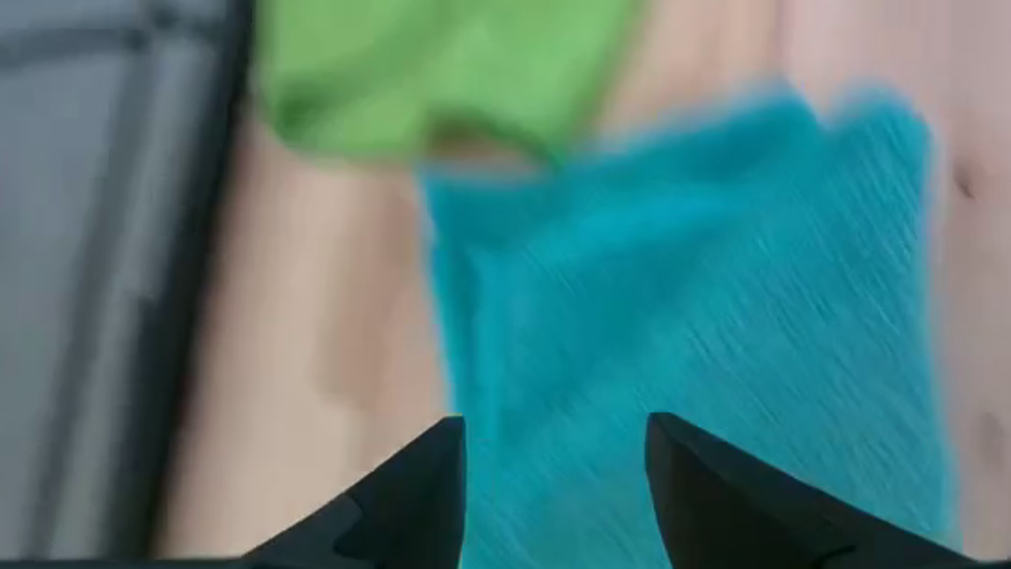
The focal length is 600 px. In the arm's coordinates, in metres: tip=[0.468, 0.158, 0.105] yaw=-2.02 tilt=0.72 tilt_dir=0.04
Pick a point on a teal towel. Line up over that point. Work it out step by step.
Teal towel: at (685, 277)
Spot straight below the gripper: (645, 468)
Gap right in the image ≈ 0.020 m
Gap up in the image ≈ 0.063 m
Image right, in the arm's axes = (cos(yaw), sin(yaw)) = (cos(-2.02), sin(-2.02)) = (-0.434, -0.901)
Image up, in the arm's axes = (-sin(yaw), cos(yaw)) = (0.901, -0.434)
Move = gap right × image right + gap up × image up = 0.020 × (-0.434, -0.901) + 0.063 × (0.901, -0.434) = (0.048, -0.045) m
Target = tip + move = (0.468, 0.158) + (0.048, -0.045) = (0.516, 0.113) m
Length of the move = √(0.048² + (-0.045)²) = 0.066 m
Lined up before the move (within 0.02 m)? 0.066 ≥ 0.02, so no
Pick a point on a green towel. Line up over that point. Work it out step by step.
Green towel: at (391, 74)
Spot straight below the gripper: (645, 468)
Gap right in the image ≈ -0.098 m
Gap up in the image ≈ 0.175 m
Image right, in the arm's axes = (cos(yaw), sin(yaw)) = (cos(-2.02), sin(-2.02)) = (-0.434, -0.901)
Image up, in the arm's axes = (-sin(yaw), cos(yaw)) = (0.901, -0.434)
Move = gap right × image right + gap up × image up = -0.098 × (-0.434, -0.901) + 0.175 × (0.901, -0.434) = (0.200, 0.012) m
Target = tip + move = (0.468, 0.158) + (0.200, 0.012) = (0.668, 0.170) m
Length of the move = √(0.200² + 0.012²) = 0.200 m
Lined up before the move (within 0.02 m)? 0.200 ≥ 0.02, so no
